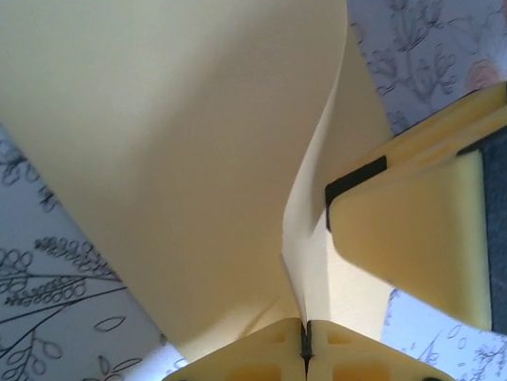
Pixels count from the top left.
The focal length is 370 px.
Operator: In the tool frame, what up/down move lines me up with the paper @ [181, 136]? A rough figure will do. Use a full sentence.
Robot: The TCP, moving up or down in the gripper's own frame to center on the paper @ [181, 136], needs to go 5 cm up.
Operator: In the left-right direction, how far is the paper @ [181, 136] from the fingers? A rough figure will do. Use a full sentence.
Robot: Seen from the wrist camera, the paper @ [181, 136] is offset from the fingertips by 3 cm to the left.
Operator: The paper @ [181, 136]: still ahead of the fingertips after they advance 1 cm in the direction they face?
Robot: Yes.
